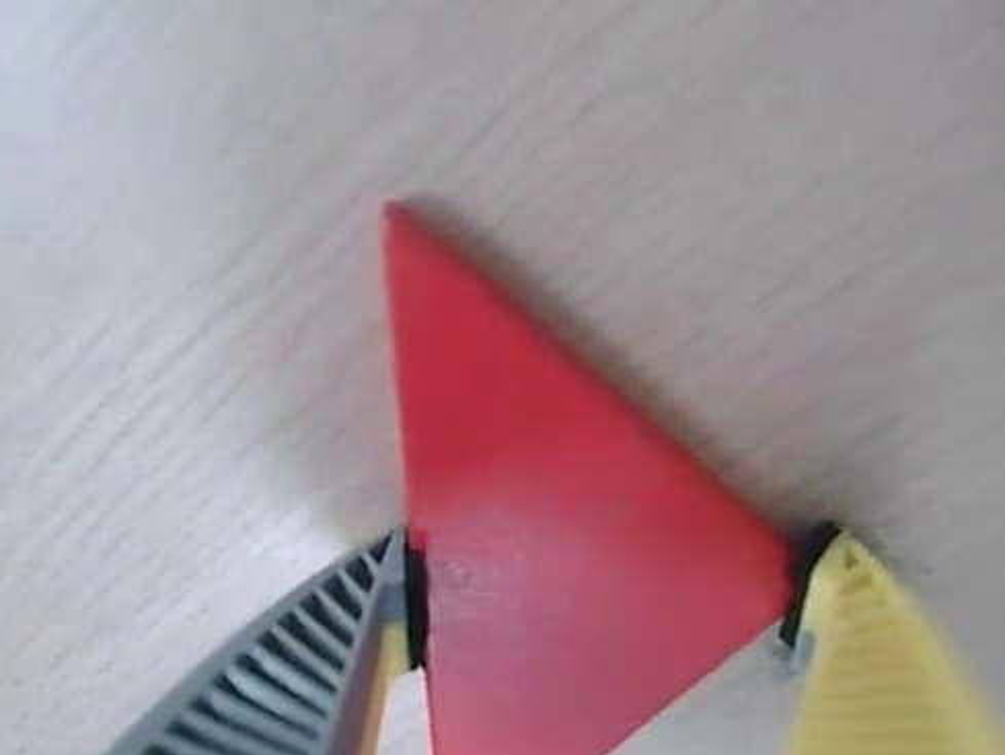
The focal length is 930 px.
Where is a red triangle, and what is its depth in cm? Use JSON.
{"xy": [599, 572], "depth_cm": 11.8}
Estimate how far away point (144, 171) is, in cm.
10.3
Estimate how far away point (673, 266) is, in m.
0.11
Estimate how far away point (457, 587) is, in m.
0.12
